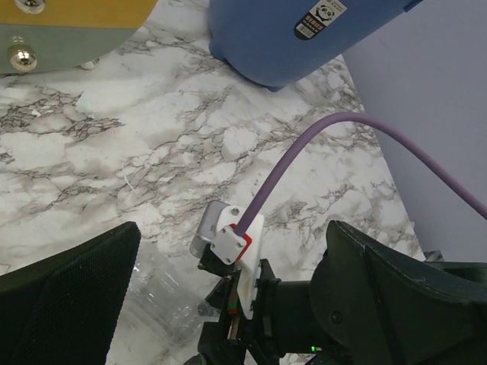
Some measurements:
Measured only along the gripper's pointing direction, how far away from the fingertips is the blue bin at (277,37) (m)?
0.352 meters or so.
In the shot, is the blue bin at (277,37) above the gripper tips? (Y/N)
Y.
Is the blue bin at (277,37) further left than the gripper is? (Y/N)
N.
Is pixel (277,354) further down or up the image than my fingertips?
In the image, pixel (277,354) appears further down.
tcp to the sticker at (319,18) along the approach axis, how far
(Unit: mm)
329 millimeters forward.
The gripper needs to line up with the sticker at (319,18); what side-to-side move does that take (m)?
0.098 meters to the right or so.
